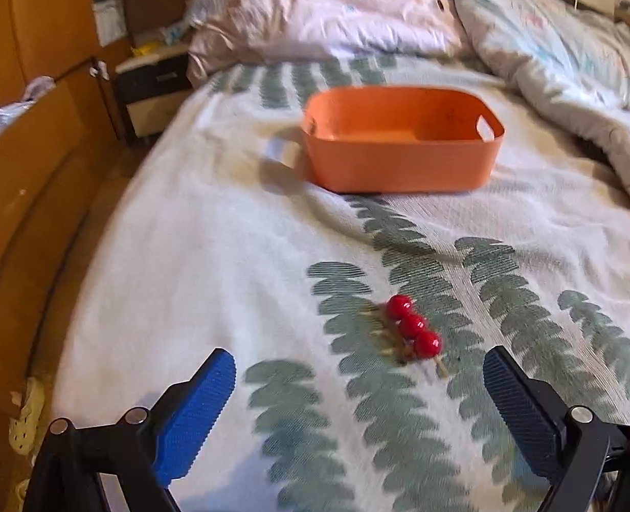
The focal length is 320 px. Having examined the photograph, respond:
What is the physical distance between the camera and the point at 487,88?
51.8cm

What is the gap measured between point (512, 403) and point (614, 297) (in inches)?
9.81

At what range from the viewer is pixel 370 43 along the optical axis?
0.583m

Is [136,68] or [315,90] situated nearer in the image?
[315,90]

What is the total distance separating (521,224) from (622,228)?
0.164 meters

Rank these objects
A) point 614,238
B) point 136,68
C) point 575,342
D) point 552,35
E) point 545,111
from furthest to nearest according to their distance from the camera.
point 136,68, point 552,35, point 545,111, point 614,238, point 575,342

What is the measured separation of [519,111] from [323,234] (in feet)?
1.603

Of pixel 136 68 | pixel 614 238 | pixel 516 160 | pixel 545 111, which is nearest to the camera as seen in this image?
pixel 614 238

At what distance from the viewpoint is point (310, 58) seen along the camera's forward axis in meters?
0.597

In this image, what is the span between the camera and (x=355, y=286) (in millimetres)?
240

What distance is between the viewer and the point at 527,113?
454 millimetres

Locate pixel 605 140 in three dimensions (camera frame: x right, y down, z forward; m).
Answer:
(0.428, -0.181, 0.299)

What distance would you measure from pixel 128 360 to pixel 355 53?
0.696 meters

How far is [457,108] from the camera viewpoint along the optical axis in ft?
1.078

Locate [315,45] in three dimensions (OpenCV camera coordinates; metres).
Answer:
(-0.013, -0.448, 0.567)

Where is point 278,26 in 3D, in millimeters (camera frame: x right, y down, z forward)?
(-95, -499, 557)

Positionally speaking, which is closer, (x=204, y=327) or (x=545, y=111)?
(x=204, y=327)

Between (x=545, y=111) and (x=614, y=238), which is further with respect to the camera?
(x=545, y=111)

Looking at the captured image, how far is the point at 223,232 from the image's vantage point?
27.0 centimetres

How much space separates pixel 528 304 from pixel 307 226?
19.8 centimetres

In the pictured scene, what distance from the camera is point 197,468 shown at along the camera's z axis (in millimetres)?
148

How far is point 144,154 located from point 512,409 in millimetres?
1528

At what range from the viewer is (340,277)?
0.245m
